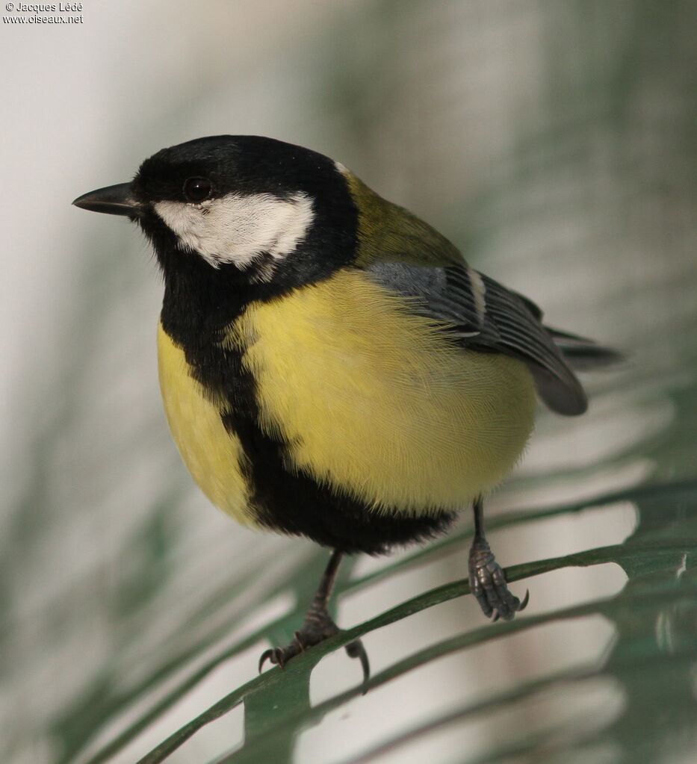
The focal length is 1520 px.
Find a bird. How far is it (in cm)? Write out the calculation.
Location: (337, 357)
Edges: (154, 154), (524, 605)
Span in the image = sqrt((524 - 154)**2 + (605 - 154)**2) = 583 px
Physical span ~ 8.2 cm
Depth = focal length * physical span / span in the image = 1520 * 8.2 / 583 = 21.4 cm
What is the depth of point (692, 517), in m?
0.183
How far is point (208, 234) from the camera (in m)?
0.214
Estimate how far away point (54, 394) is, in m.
0.266
